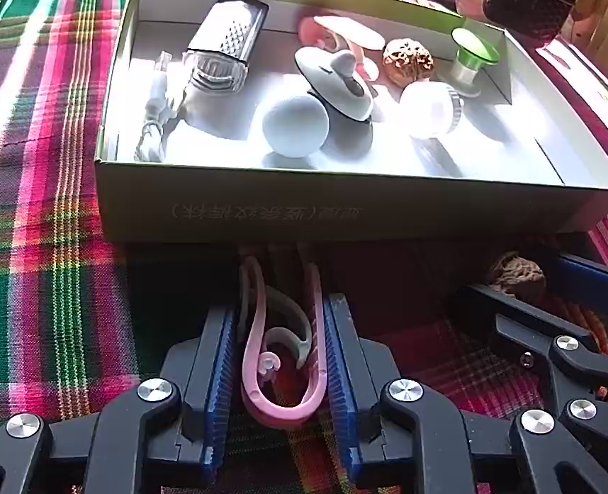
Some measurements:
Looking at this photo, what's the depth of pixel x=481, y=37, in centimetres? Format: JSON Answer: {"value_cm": 25.5}
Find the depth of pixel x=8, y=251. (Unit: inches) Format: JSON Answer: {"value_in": 4.6}
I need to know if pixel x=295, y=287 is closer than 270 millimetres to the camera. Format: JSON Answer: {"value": true}
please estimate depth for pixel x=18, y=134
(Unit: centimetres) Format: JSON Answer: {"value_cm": 14.3}
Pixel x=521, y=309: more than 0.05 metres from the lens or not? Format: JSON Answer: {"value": true}
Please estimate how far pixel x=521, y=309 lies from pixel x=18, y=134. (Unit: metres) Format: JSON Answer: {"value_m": 0.193}
